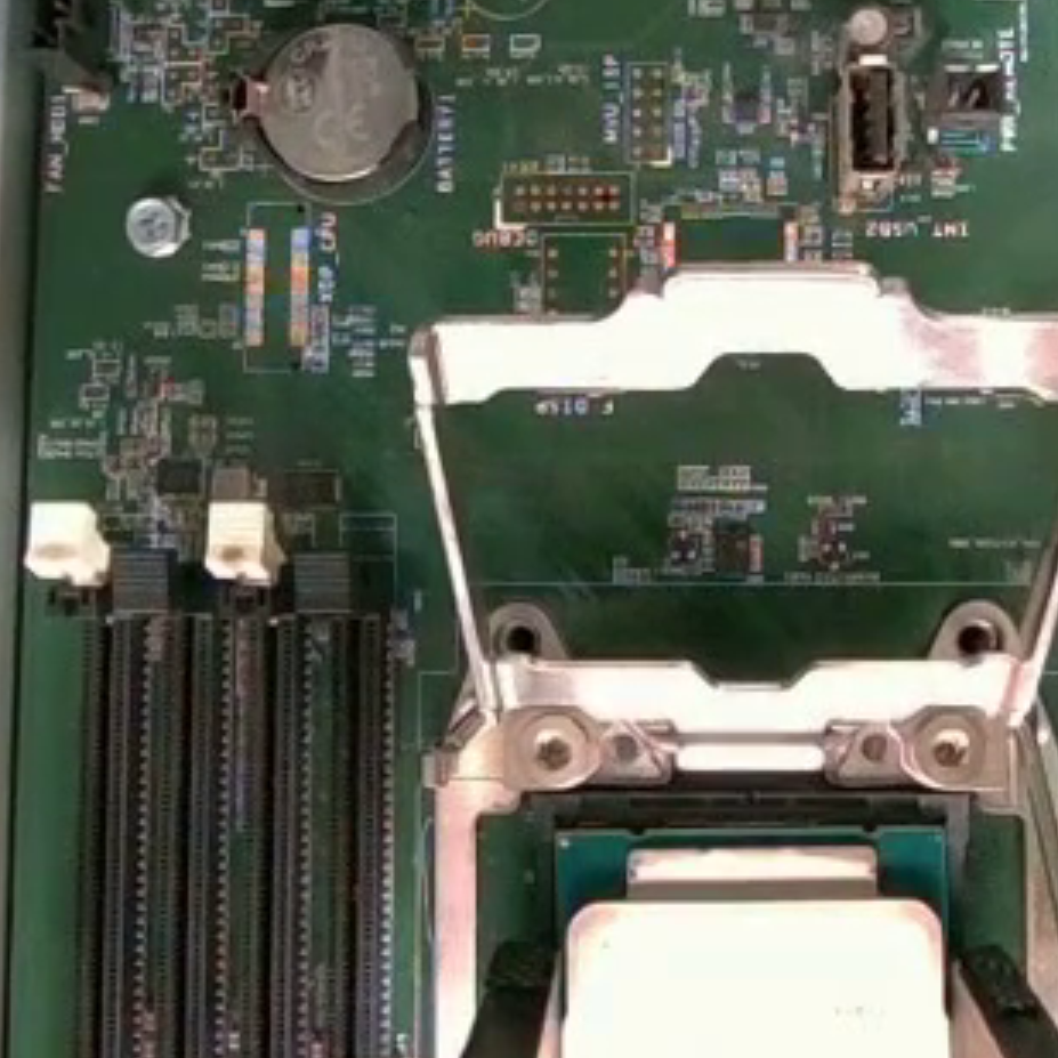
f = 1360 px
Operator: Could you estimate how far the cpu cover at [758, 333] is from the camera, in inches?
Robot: About 6.6 in.
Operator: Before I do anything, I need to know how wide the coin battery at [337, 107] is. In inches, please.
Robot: About 0.8 in.
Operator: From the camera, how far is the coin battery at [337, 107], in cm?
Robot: About 16.7 cm.
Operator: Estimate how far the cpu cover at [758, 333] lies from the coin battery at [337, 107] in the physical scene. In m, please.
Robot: About 0.059 m.
